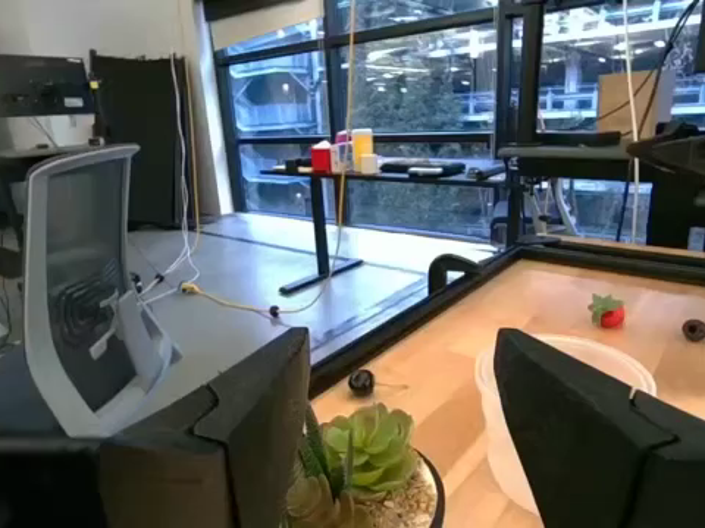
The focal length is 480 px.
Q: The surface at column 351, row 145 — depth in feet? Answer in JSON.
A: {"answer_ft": 7.6}
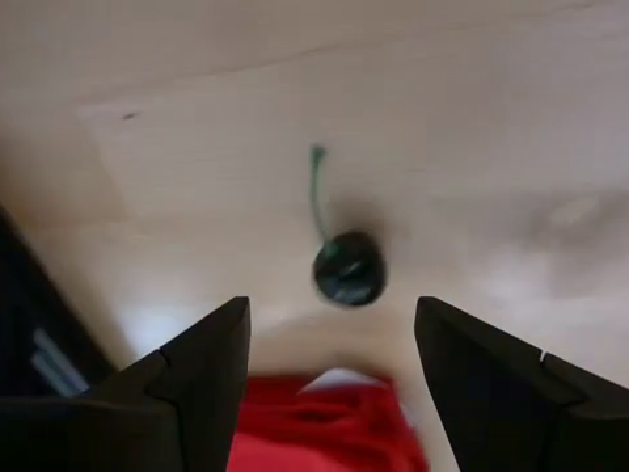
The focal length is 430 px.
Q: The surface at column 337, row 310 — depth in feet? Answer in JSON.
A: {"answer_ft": 0.6}
